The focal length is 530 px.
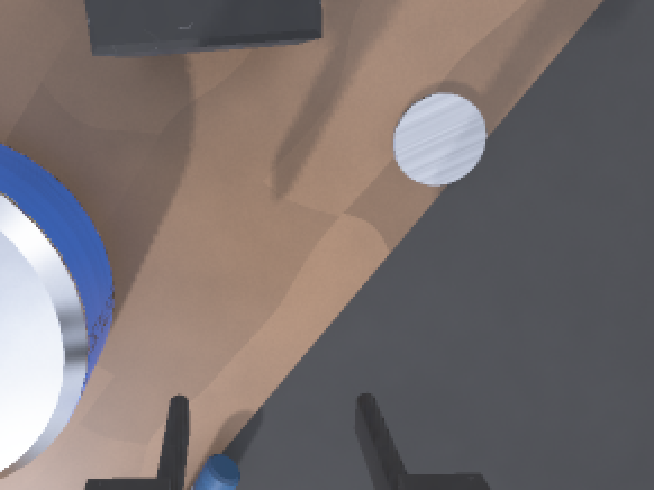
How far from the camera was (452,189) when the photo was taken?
0.490ft

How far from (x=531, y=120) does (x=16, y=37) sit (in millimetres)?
132

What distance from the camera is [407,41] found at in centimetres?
13.3

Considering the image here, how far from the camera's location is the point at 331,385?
16.4 cm

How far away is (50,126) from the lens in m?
0.123

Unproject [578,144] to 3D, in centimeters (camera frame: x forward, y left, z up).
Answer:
(15.1, -6.4, 2.7)

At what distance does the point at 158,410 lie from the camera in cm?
15.5

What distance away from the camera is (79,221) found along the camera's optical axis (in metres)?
0.121

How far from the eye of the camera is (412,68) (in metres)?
0.135

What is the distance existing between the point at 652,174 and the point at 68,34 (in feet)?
0.512

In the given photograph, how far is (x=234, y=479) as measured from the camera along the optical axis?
156mm

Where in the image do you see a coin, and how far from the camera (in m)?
(439,138), 0.140 m

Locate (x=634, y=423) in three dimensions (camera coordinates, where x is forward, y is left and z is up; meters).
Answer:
(0.185, -0.092, -0.054)
